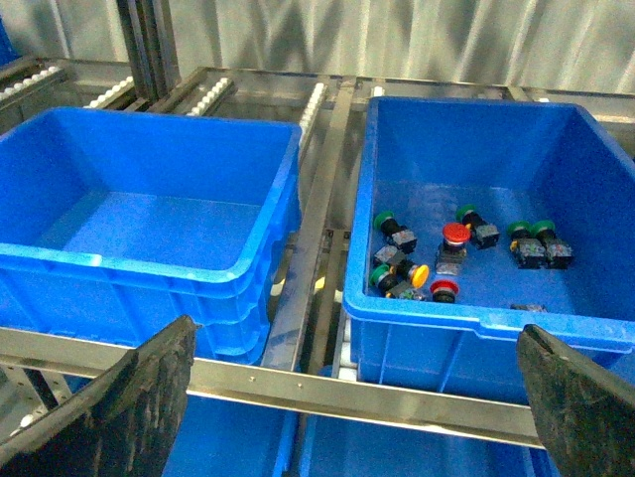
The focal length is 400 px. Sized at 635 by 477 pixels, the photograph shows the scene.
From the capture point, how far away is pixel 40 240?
2.083 feet

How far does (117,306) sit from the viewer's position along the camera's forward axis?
43.2 centimetres

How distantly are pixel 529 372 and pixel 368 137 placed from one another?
56.2 cm

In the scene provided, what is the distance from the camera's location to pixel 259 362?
1.568ft

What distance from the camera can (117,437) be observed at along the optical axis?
6.8 centimetres

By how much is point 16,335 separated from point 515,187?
0.839 m

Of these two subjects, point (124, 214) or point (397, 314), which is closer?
point (397, 314)

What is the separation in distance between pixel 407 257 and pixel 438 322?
26.7cm

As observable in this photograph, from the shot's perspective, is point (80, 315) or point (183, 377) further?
point (80, 315)

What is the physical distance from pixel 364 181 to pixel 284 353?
0.243 m

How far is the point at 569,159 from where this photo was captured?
2.176ft

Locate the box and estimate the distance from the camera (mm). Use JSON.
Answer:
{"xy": [150, 273], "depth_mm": 378}

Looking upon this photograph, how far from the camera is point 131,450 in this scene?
7.2 cm

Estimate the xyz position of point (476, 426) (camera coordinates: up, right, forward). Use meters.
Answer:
(-0.191, 0.166, 0.409)

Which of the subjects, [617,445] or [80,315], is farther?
[80,315]

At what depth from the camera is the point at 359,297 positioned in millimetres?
375

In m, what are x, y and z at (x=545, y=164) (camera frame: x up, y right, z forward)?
(0.146, 0.423, 0.731)

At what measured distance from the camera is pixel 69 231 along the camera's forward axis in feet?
2.146
